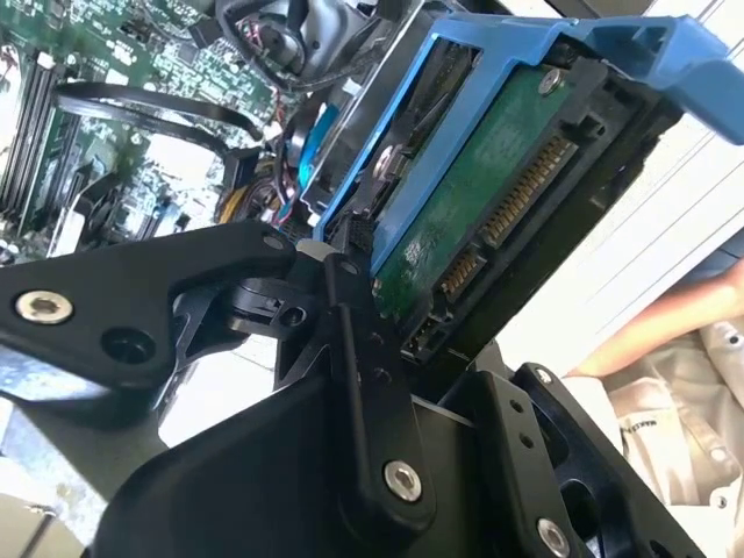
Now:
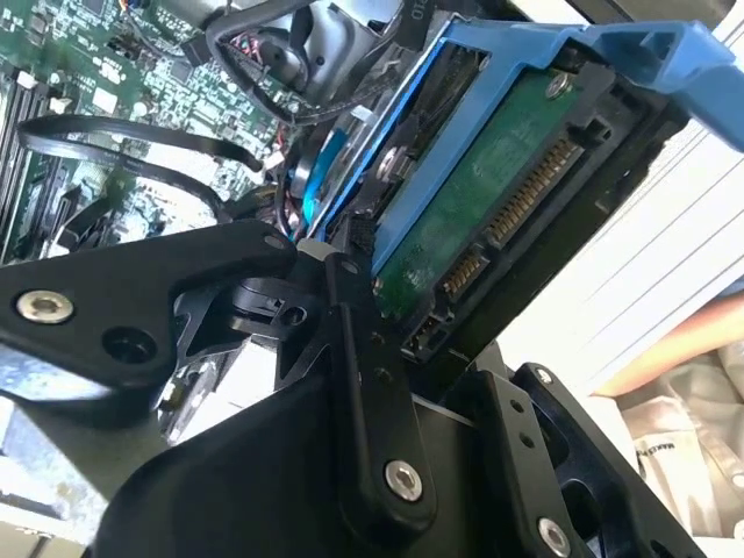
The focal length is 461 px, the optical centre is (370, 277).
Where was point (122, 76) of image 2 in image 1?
[133, 58]
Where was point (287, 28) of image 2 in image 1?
[285, 13]
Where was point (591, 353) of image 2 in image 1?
[573, 329]
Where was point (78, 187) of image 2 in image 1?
[90, 163]
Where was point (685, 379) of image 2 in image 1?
[669, 362]
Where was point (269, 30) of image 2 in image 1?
[268, 15]
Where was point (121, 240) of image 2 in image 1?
[129, 216]
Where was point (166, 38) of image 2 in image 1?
[174, 23]
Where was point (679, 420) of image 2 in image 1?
[661, 399]
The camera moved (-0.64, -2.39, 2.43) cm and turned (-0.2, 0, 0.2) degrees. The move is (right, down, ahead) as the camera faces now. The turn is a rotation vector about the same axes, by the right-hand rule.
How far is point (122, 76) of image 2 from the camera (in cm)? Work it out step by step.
Same point in image 1: (133, 58)
Lens distortion: small
With the camera's turn undone = (133, 58) rotated by (0.2, 0, -0.2) degrees = (132, 57)
Disparity in y = 57 - 76 = -19 px
Pixels from centre = 57 - 277 = -220 px
Depth = (focal length * move down - pixels from centre * move ahead) / disparity = (461 * (-2.39) - (-220) * 2.43) / (-19) = (-1101.79 - (-534.6)) / (-19) = -567.19 / (-19) = 29.9 cm
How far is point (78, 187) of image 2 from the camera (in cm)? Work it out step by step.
Same point in image 1: (90, 163)
Lens distortion: small
With the camera's turn undone = (90, 163) rotated by (0.2, 0, -0.2) degrees = (89, 162)
Disparity in y = 162 - 187 = -25 px
Pixels from centre = 162 - 277 = -115 px
Depth = (focal length * move down - pixels from centre * move ahead) / disparity = (461 * (-2.39) - (-115) * 2.43) / (-25) = (-1101.79 - (-279.45)) / (-25) = -822.34 / (-25) = 32.9 cm
